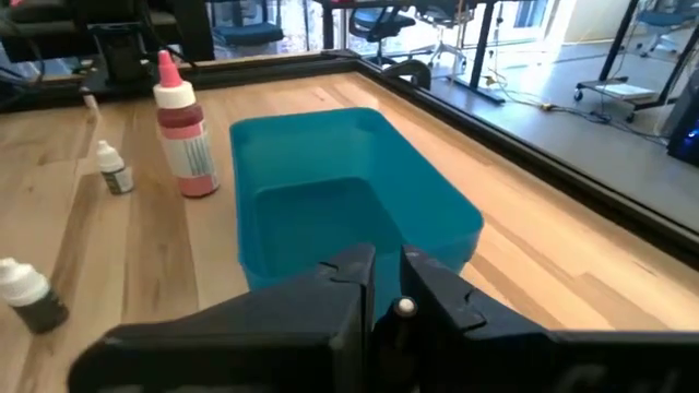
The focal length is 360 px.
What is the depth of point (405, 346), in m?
0.080
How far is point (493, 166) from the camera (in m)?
0.373
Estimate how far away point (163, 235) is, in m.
0.272
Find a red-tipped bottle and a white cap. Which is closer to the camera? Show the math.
Red-tipped bottle: pixel (180, 114), depth ~ 27.3 cm
White cap: pixel (25, 287), depth ~ 18.8 cm
Comparison: 18.8 < 27.3
Closer: white cap
